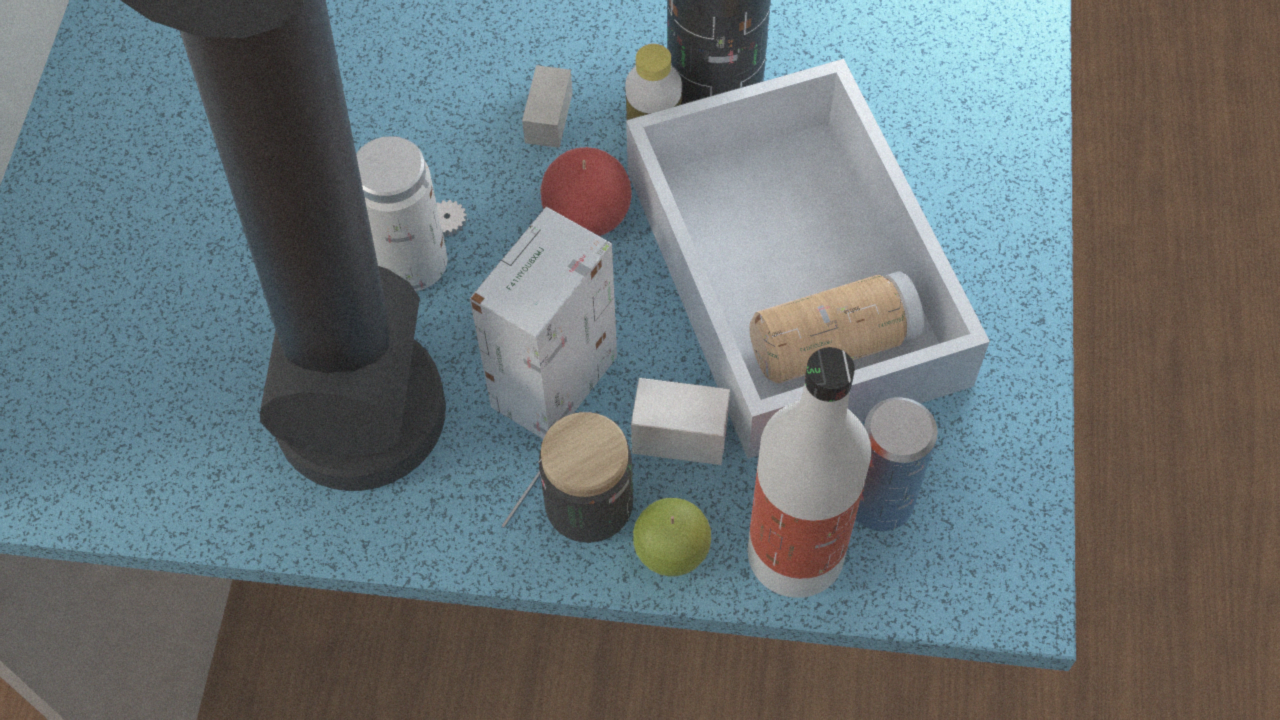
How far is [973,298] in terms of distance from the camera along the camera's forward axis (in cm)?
140.2

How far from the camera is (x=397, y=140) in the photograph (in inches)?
51.42

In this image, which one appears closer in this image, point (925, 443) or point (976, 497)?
point (925, 443)

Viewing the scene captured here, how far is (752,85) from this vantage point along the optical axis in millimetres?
1420

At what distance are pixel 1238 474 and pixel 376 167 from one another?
4.967 ft

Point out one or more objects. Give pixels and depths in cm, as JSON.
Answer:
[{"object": "box", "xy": [547, 322], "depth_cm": 119.2}, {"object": "jar", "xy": [836, 323], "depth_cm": 132.0}]

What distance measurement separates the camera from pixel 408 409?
1.317 metres

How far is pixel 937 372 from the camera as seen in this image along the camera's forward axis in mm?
1312

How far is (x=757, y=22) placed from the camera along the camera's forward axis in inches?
54.31

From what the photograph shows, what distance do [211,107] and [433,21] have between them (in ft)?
2.083

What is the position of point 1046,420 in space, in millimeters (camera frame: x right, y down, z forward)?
(332, 49, 1345)

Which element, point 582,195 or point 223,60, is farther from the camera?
point 582,195

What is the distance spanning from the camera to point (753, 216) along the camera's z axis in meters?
1.441

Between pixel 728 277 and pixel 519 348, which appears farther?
pixel 728 277

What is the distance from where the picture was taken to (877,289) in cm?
133.3

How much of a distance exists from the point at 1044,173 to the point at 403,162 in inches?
22.49

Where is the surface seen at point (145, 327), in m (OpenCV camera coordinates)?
(-0.420, -0.028, 1.397)

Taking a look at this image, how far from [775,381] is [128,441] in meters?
0.530
